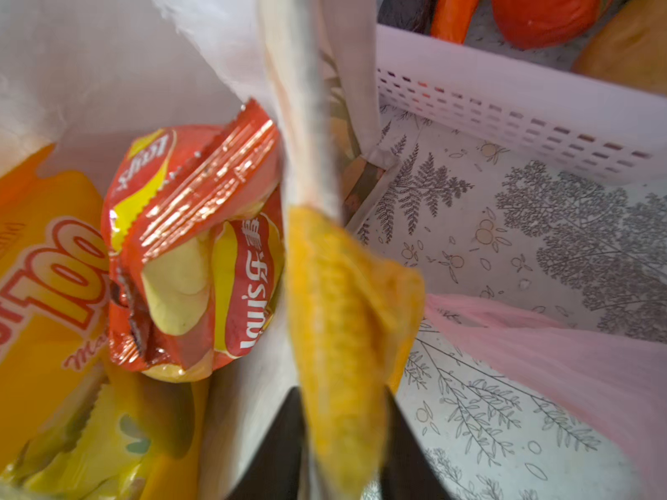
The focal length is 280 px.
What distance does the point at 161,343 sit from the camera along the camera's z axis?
106mm

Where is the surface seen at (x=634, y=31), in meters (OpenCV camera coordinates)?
(0.152, -0.103, 0.135)

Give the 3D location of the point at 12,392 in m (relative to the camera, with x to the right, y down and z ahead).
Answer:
(-0.110, 0.046, 0.100)

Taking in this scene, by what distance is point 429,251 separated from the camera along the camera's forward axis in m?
0.200

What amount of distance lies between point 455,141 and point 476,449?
0.194 metres

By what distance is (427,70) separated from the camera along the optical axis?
0.386ft

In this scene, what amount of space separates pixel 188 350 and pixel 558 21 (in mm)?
248

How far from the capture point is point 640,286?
15.8cm

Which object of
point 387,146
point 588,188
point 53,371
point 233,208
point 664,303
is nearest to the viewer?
point 233,208

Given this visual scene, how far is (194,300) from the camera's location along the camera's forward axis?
0.099m

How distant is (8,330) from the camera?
0.102 m

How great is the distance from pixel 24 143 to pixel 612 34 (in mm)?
290

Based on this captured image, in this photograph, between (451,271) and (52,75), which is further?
(451,271)

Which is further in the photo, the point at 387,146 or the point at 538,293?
the point at 387,146

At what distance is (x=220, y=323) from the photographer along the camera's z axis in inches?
4.54

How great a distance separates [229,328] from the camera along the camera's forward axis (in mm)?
117

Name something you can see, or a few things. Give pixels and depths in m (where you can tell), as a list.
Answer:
- yellow strap [334, 303]
- red snack packet [203, 251]: 0.093 m
